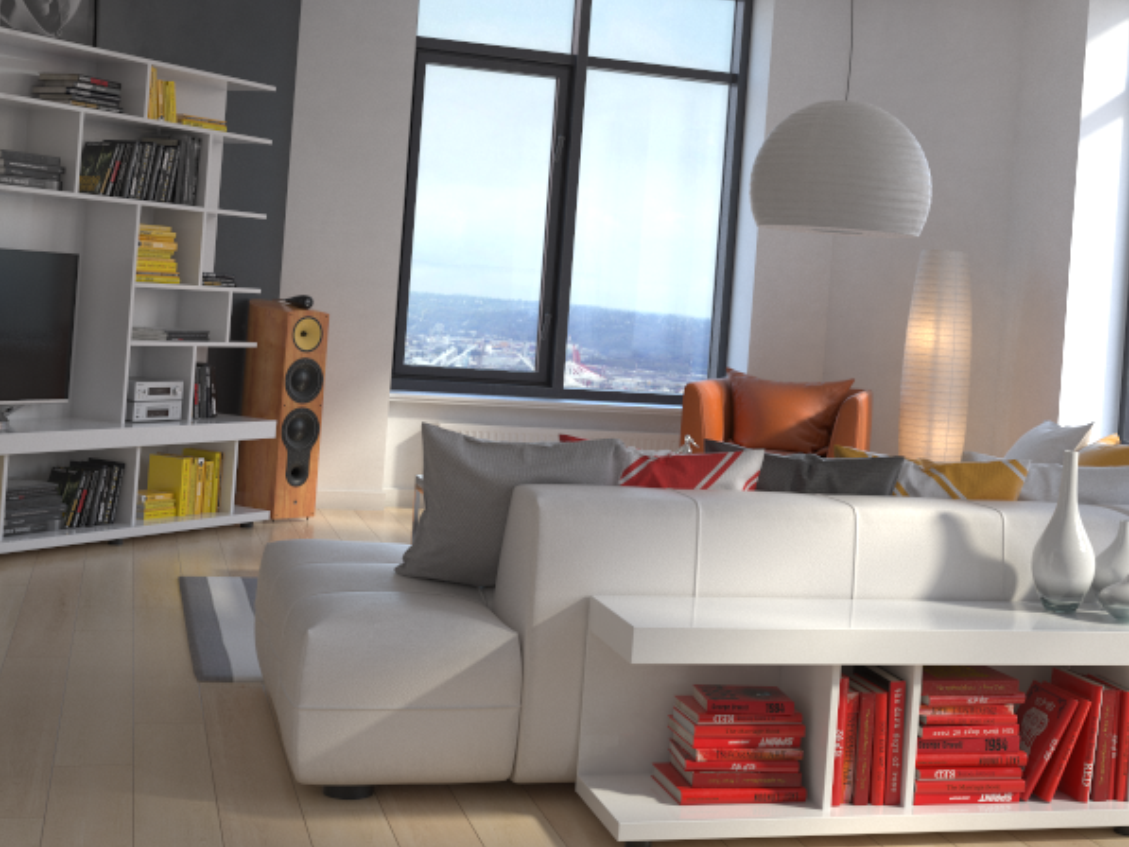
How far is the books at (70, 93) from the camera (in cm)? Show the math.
Endpoints: (32, 89), (121, 100)
Real size ≈ 37.5 cm
Apparent size = √((121 - 32)² + (100 - 89)²) = 90 px
Focal length ≈ 1680 px
Depth = focal length · real size / apparent size = 1680 · 37.5 / 90 = 700.0 cm
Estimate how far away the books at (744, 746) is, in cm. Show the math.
Endpoints: (672, 746), (802, 752)
Real size ≈ 30.2 cm
Apparent size = √((802 - 672)² + (752 - 746)²) = 130 px
Depth = focal length · real size / apparent size = 1680 · 30.2 / 130 = 390.3 cm
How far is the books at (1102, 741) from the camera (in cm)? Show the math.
Endpoints: (1111, 684), (1098, 801)
Real size ≈ 28.8 cm
Apparent size = √((1111 - 1098)² + (801 - 684)²) = 118 px
Depth = focal length · real size / apparent size = 1680 · 28.8 / 118 = 410.0 cm
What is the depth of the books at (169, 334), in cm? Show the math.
Endpoints: (130, 333), (209, 336)
Real size ≈ 35.6 cm
Apparent size = √((209 - 130)² + (336 - 333)²) = 79 px
Depth = focal length · real size / apparent size = 1680 · 35.6 / 79 = 757.1 cm
